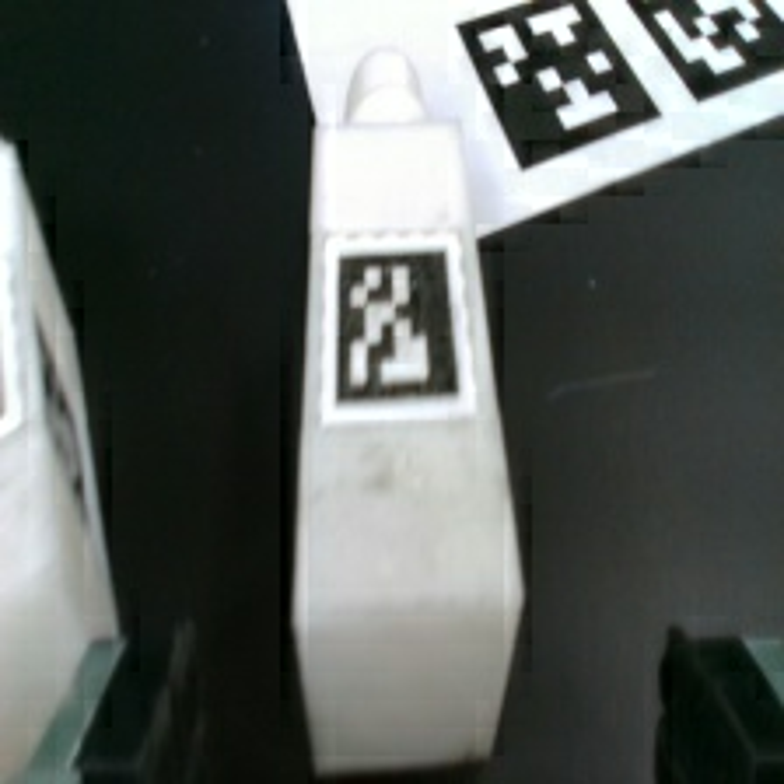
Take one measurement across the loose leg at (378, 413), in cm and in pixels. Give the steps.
Real size ~ 2.9 cm
Opposite edges: (306, 413), (498, 413)
Size in pixels = 498 - 306 = 192 px
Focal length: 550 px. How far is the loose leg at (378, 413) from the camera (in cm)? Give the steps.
Distance = focal length * real size / size in pixels = 550 * 2.9 / 192 = 8.3 cm
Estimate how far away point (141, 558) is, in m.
0.106
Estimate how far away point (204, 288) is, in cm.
13.4
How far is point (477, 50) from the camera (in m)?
0.177
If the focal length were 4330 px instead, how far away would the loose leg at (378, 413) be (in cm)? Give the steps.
Distance = focal length * real size / size in pixels = 4330 * 2.9 / 192 = 65.4 cm
